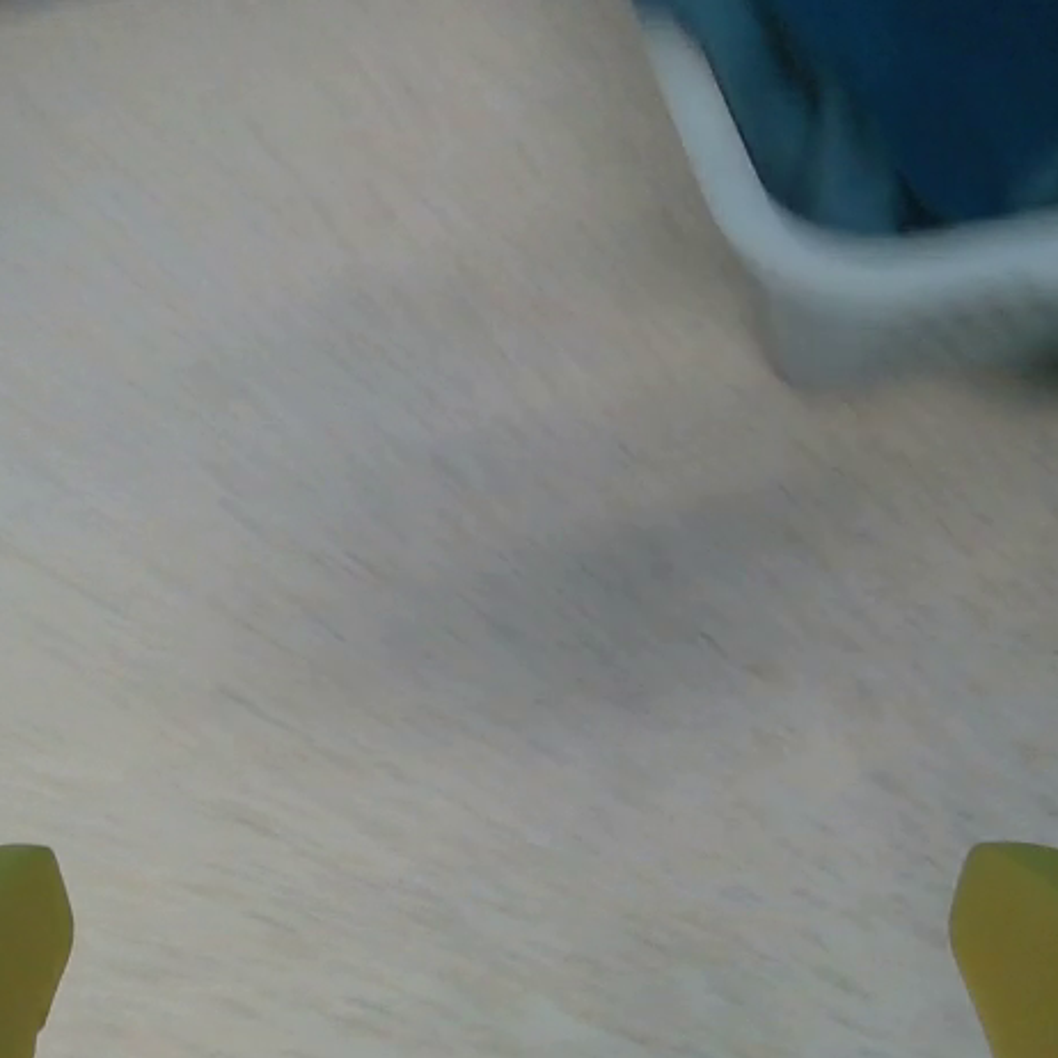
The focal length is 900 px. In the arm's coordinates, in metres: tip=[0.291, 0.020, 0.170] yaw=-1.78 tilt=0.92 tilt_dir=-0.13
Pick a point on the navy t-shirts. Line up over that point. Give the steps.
Navy t-shirts: pixel (995, 92)
Going straight down, the gripper lands at: (567, 957)
Offset right in the picture ~ 0.119 m
Offset up in the picture ~ 0.195 m
Picture right, in the arm's axes = (cos(yaw), sin(yaw)) = (cos(-1.78), sin(-1.78)) = (-0.208, -0.978)
Picture up, in the arm's axes = (-sin(yaw), cos(yaw)) = (0.978, -0.208)
Move = offset right * picture right + offset up * picture up = 0.119 * (-0.208, -0.978) + 0.195 * (0.978, -0.208) = (0.166, -0.157) m
Goal = tip + move = (0.291, 0.020) + (0.166, -0.157) = (0.457, -0.137) m
Length of the move = sqrt(0.166**2 + (-0.157)**2) = 0.228 m
Lined up before the move (within 0.02 m)? 0.228 >= 0.02, so no
